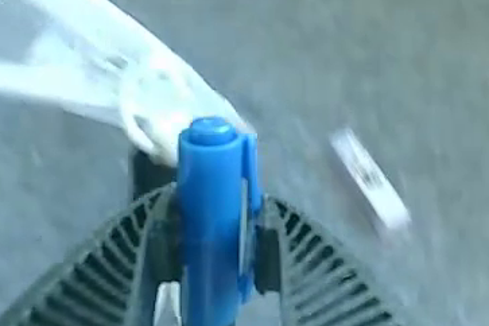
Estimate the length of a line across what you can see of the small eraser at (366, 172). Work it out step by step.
Real size ~ 6.8 cm
Edge pixels: (341, 130), (399, 228)
Size in pixels = sqrt((399 - 341)**2 + (228 - 130)**2) = 114 px
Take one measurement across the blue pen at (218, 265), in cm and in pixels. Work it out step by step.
Real size ~ 1.4 cm
Edge pixels: (183, 265), (251, 265)
Size in pixels = 251 - 183 = 68 px
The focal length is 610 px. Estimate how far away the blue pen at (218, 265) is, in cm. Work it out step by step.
Distance = focal length * real size / size in pixels = 610 * 1.4 / 68 = 12.6 cm
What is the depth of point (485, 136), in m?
0.375
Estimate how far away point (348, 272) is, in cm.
10.1
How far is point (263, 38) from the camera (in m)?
0.410
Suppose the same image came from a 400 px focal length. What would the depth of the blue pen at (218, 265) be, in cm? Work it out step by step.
Distance = focal length * real size / size in pixels = 400 * 1.4 / 68 = 8.2 cm
